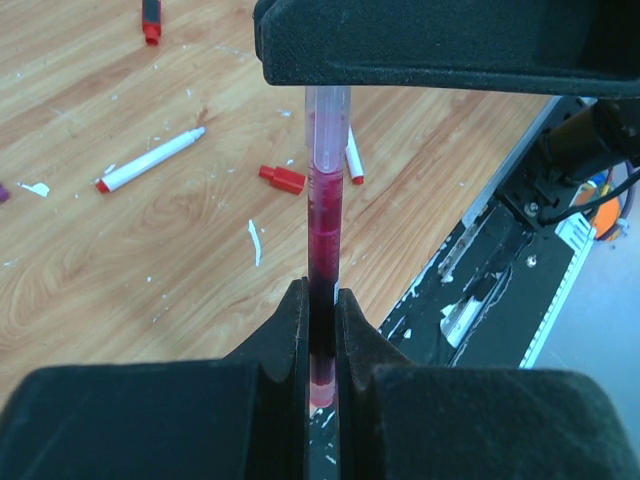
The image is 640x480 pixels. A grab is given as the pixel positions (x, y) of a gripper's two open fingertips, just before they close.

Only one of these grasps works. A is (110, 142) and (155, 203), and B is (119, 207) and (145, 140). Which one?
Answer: A

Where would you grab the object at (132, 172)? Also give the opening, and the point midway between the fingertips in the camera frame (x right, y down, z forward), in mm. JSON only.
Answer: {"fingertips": [[116, 151], [154, 190]], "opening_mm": 36, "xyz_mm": [-128, -48, 259]}

